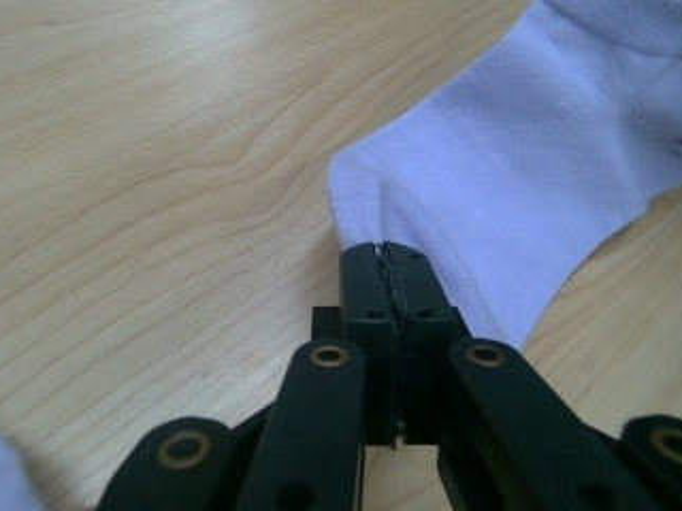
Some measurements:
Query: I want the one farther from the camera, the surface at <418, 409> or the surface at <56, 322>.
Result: surface at <56, 322>
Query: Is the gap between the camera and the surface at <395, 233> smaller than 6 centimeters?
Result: No
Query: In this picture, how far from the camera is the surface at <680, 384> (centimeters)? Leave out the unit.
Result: 16.0
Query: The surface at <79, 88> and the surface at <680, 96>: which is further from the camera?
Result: surface at <79, 88>
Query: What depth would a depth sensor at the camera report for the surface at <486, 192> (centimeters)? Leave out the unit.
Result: 17.5
